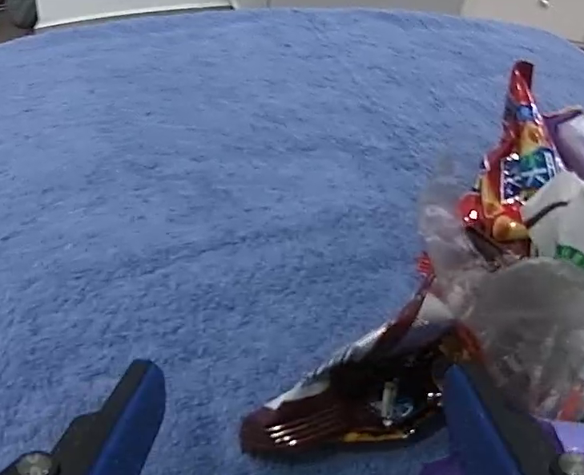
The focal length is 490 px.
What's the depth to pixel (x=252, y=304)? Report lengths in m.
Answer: 0.178
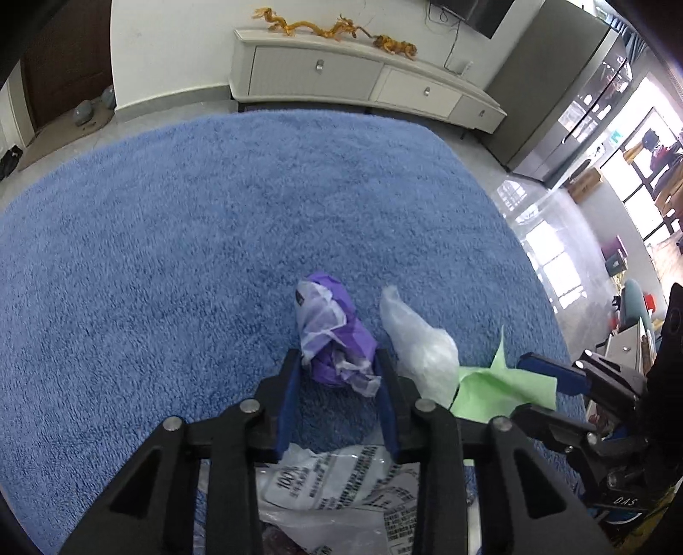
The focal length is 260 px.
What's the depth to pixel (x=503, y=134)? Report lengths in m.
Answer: 1.422
